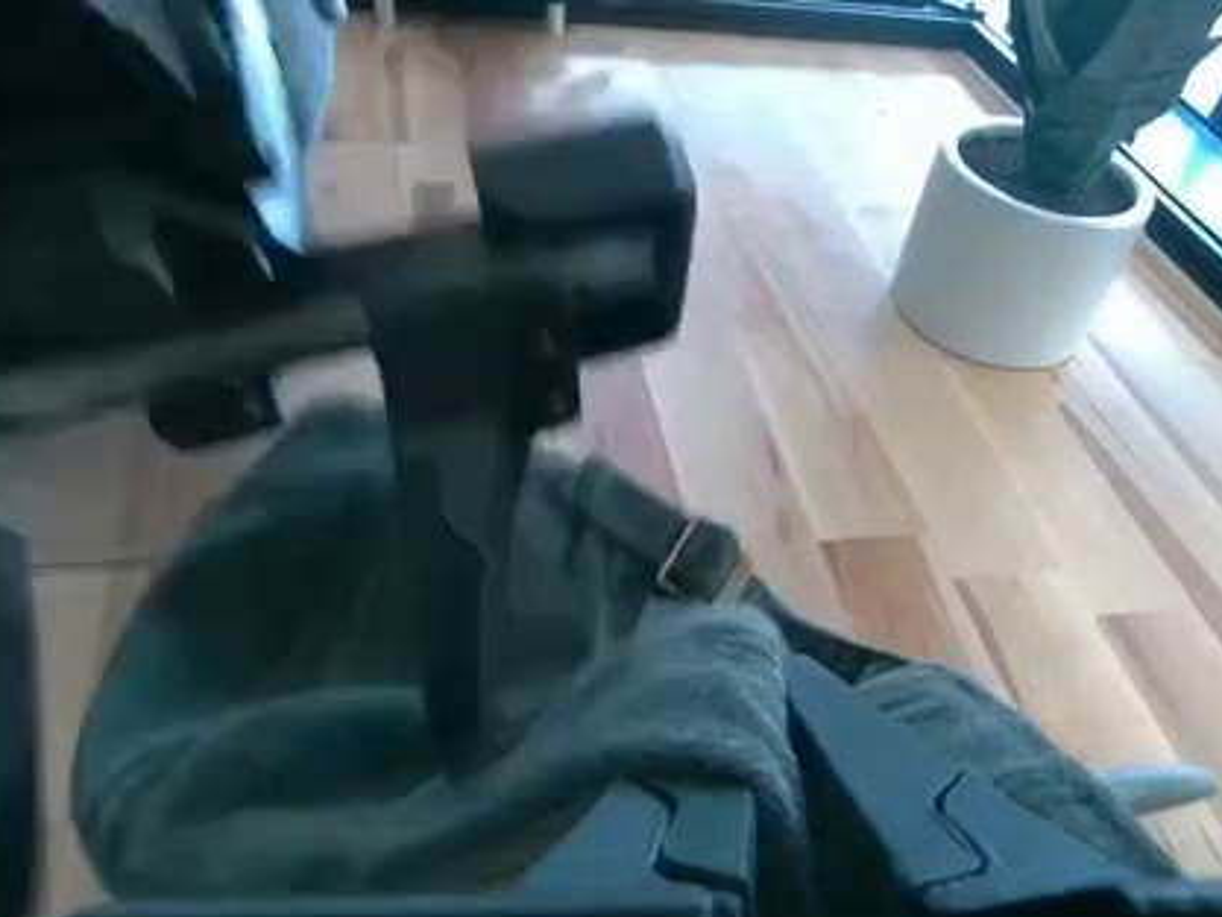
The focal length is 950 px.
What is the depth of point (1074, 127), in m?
0.363
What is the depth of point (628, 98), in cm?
55.8
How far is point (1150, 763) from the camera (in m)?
0.286
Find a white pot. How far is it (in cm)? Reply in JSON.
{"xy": [1006, 273], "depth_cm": 39.5}
